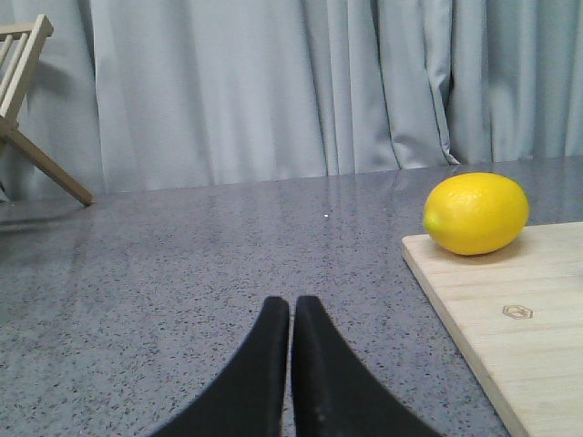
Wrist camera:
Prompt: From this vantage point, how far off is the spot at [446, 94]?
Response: I'd estimate 689 mm.

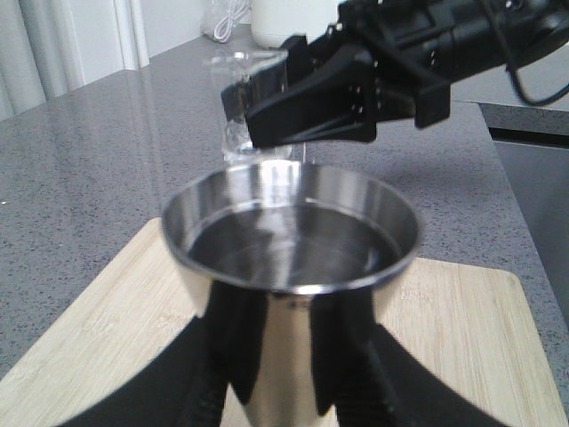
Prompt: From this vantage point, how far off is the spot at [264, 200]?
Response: I'd estimate 103 mm.

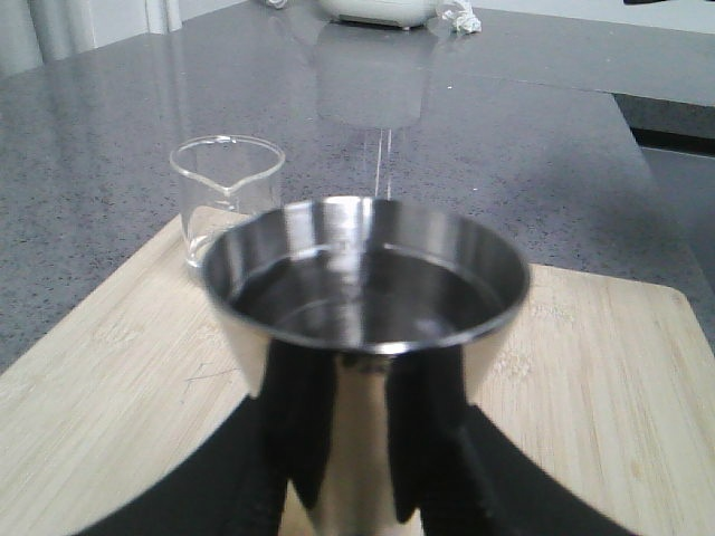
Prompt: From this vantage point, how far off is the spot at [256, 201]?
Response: I'd estimate 242 mm.

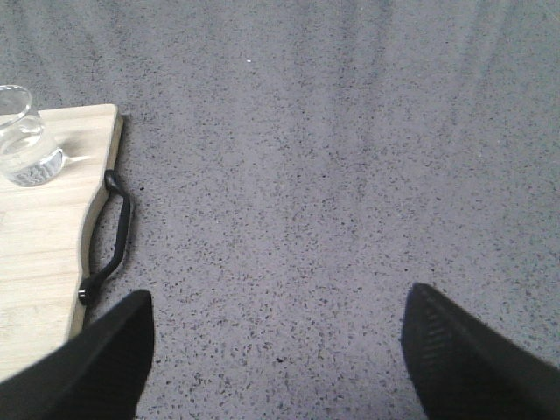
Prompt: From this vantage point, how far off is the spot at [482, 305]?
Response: I'd estimate 275 mm.

